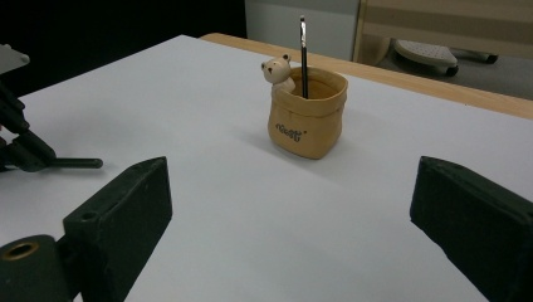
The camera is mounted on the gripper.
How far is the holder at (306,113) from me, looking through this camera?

Close to 26.5 cm.

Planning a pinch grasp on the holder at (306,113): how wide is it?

Maybe 7.3 cm.

